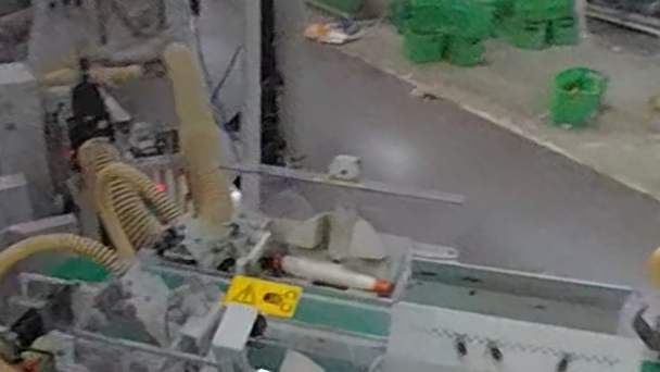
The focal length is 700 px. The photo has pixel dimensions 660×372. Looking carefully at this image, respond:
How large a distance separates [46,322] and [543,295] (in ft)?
2.409

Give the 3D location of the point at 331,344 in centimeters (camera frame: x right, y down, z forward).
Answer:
(0.2, 21.9, 97.1)

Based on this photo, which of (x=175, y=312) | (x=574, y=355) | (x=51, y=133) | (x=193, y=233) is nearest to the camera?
(x=574, y=355)

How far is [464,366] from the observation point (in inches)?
34.35

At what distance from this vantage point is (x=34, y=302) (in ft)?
3.564

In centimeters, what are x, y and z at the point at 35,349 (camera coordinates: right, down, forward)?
(-43.0, 23.8, 102.2)

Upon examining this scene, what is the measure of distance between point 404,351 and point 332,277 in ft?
0.914

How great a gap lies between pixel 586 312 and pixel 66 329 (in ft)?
2.476

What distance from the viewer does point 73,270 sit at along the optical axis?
109.4cm

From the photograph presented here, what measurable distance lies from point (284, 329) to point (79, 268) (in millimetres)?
353

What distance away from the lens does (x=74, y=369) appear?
97.1cm

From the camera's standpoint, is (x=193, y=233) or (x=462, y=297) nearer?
(x=462, y=297)

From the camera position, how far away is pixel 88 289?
107.9cm

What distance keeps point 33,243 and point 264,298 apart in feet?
1.497

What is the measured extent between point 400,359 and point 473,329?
0.334 ft

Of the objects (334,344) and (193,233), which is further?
(193,233)

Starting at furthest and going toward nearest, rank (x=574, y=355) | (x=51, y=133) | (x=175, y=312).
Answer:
(x=51, y=133) > (x=175, y=312) > (x=574, y=355)

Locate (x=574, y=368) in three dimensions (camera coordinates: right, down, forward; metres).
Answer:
(0.295, 0.219, 0.845)

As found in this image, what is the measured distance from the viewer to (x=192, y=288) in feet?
3.210

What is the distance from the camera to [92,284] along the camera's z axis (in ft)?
3.538

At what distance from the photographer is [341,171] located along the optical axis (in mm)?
1195

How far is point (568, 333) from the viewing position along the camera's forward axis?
33.52 inches

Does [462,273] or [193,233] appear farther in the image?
[193,233]
